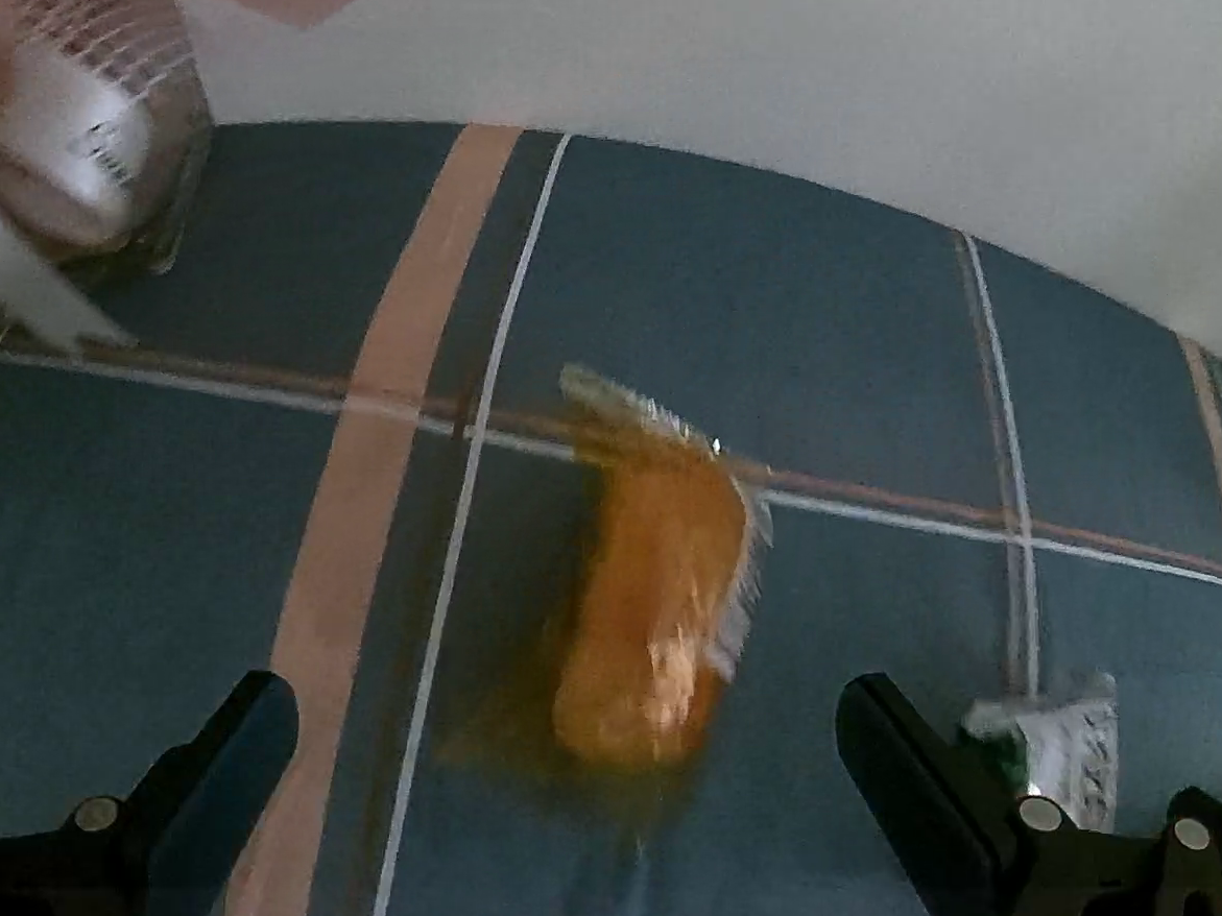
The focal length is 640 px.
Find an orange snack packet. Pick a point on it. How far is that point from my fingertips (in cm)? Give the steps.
Where the fingertips would meet: at (561, 661), depth ≈ 13.1 cm
Orange snack packet: at (667, 595), depth ≈ 13.1 cm
Ahead = object depth − fingertip depth = 13.1 − 13.1 = 0.0 cm
Right of the fingertips ≈ 2.2 cm
Down from the fingertips ≈ -1.4 cm
Total distance = √(ahead² + right² + down²) = √(0.0² + 2.2² + (-1.4)²) = 2.6 cm
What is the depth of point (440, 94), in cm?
24.1
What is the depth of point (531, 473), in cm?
19.2
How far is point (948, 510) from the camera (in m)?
0.197
